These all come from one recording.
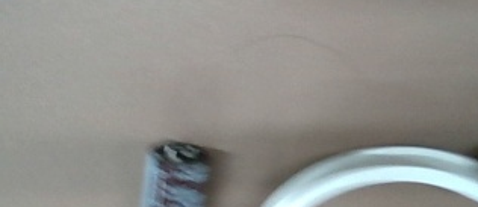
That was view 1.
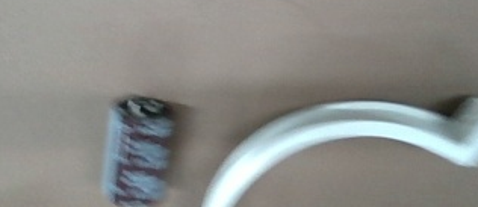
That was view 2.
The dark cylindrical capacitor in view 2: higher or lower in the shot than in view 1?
higher

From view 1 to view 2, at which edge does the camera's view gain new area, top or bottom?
bottom

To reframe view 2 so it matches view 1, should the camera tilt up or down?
up

